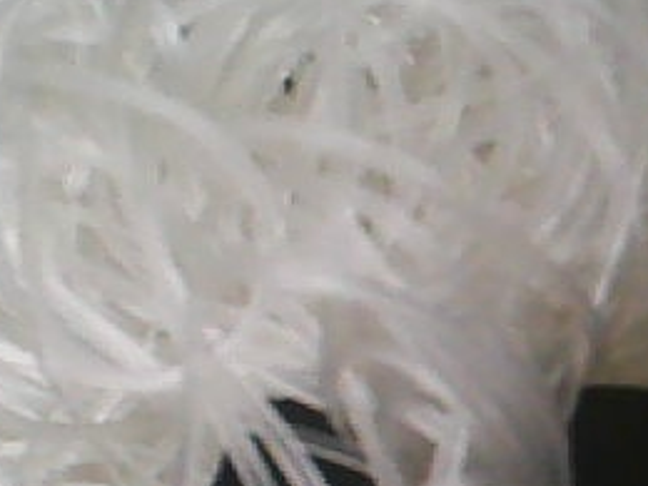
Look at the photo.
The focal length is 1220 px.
Q1. Does pixel (198, 427) fall at a range of less than 53 millimeters from the camera?
A1. No.

Q2. Is the gap between the camera and pixel (280, 305) smaller than 200 millimeters?
A2. Yes.

Q3. Looking at this photo, what's the depth of pixel (370, 287)? Answer in mm.
A3. ~111 millimeters.

